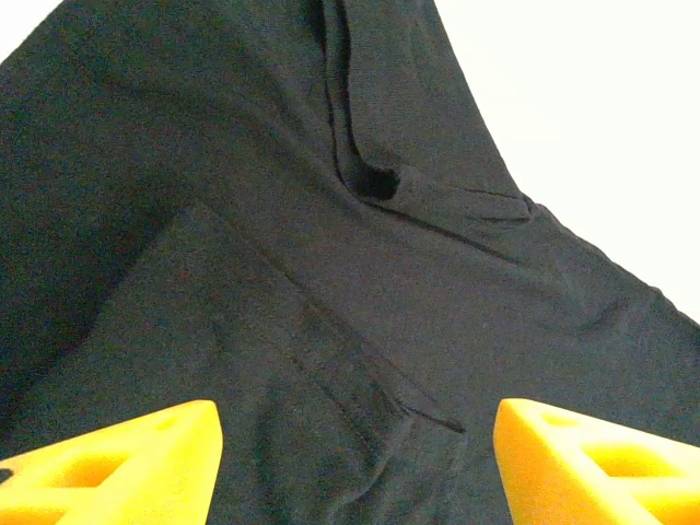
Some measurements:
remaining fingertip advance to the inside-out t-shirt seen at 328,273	3.9 in
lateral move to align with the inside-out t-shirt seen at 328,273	left 0.5 in
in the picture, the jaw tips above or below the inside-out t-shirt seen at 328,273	below
